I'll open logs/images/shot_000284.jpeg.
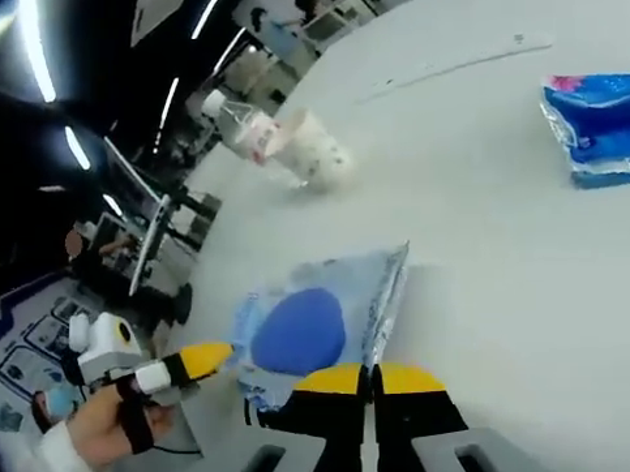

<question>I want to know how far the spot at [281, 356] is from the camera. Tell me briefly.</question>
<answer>Close to 19.3 centimetres.</answer>
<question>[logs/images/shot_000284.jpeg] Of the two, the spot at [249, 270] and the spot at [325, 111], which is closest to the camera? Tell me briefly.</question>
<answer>the spot at [249, 270]</answer>
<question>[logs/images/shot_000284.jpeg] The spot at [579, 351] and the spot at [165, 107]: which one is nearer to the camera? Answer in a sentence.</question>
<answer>The spot at [579, 351] is in front.</answer>
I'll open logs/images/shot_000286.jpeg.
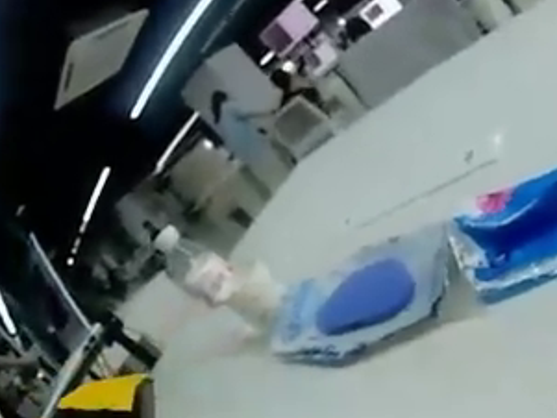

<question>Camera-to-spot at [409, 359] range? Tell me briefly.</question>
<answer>24.9 centimetres from the camera.</answer>
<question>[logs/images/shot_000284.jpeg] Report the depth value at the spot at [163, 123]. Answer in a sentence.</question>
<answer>I'd say 455.1 centimetres.</answer>
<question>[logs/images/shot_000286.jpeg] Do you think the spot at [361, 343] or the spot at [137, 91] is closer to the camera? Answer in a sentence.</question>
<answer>The closer one is the spot at [361, 343].</answer>
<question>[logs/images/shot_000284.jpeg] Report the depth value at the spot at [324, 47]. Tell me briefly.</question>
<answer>Depth: 239.6 centimetres.</answer>
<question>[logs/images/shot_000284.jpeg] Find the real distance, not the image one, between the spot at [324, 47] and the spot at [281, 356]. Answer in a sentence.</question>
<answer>I get 300.6 centimetres.</answer>
